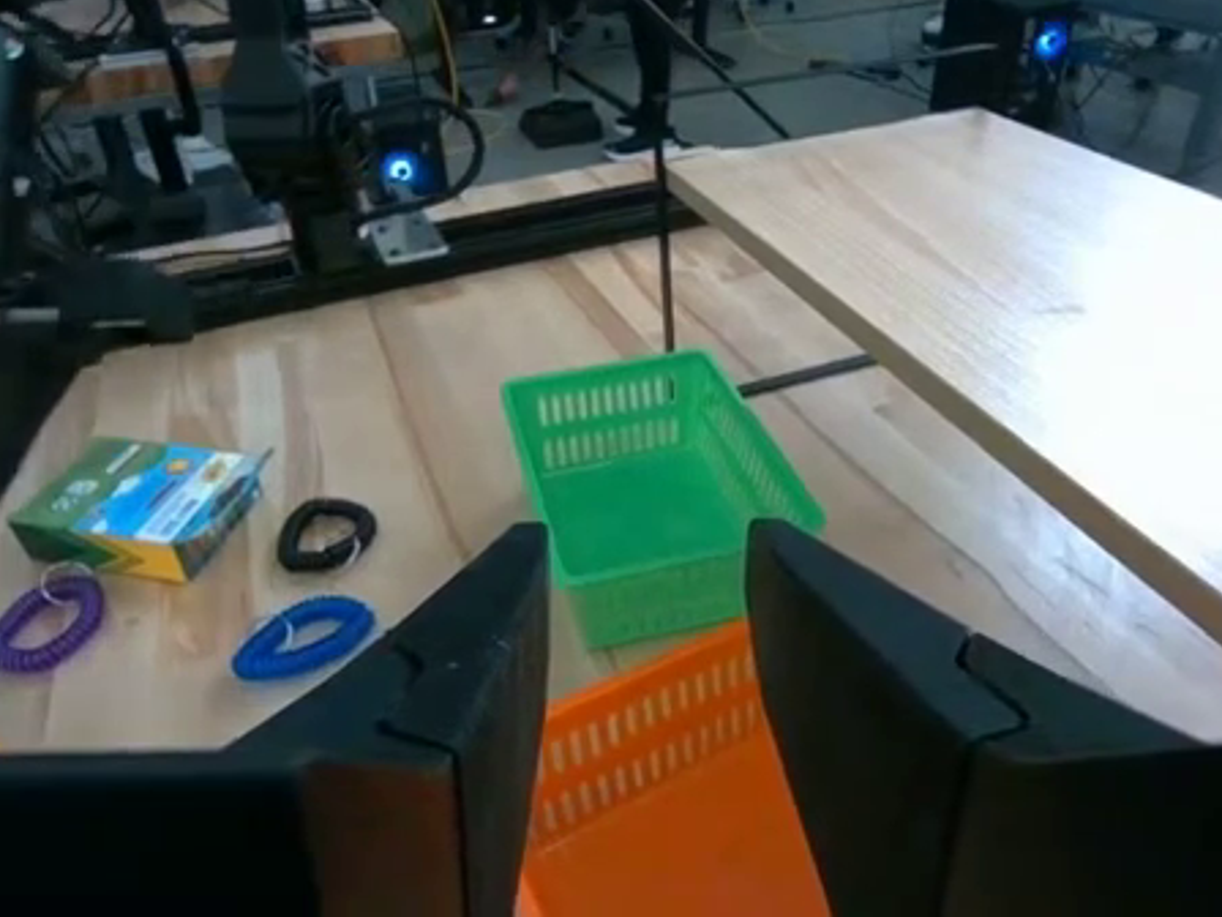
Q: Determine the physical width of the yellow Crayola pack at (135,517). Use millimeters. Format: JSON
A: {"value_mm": 107}
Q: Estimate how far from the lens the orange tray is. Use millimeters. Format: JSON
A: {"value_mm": 307}
